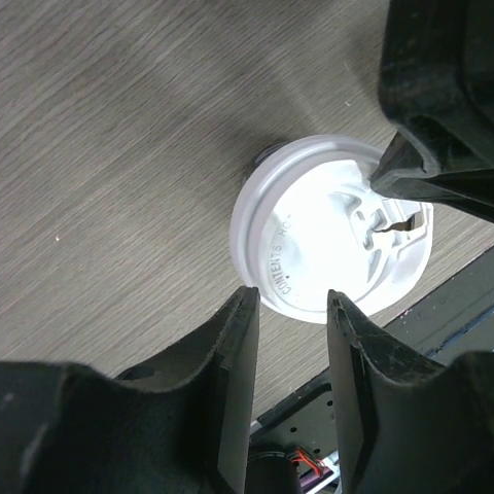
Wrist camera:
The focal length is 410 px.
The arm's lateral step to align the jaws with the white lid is 0.8 cm to the right.
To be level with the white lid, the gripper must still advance 3.2 cm.
